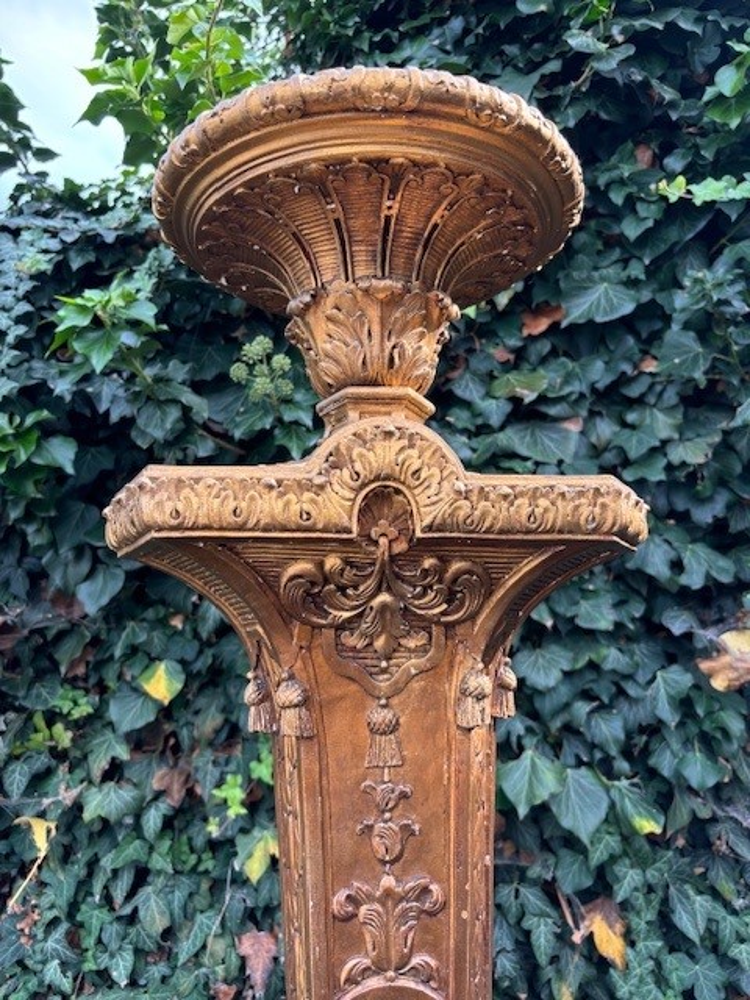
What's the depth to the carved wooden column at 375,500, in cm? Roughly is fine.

83 centimeters.

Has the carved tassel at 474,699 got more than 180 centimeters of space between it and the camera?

Nope.

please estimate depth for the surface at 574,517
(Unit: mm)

834 millimeters.

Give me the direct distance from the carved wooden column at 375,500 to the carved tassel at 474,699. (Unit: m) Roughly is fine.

0.17 meters.

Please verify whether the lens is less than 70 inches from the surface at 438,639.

Yep.

